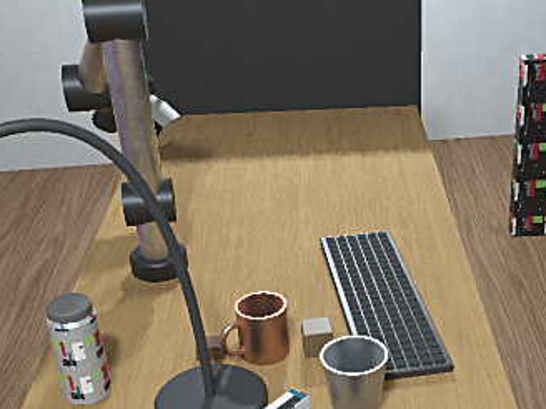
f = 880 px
The jar at pixel [79, 348] is at a depth of 1.19 m.
Of the pair pixel [357, 306] and the cup at pixel [360, 388], the one farther out is pixel [357, 306].
In camera coordinates, the mug at pixel [260, 333] has a depth of 1.26 m.
The distance between the lens and pixel [72, 130] is 0.98 m.
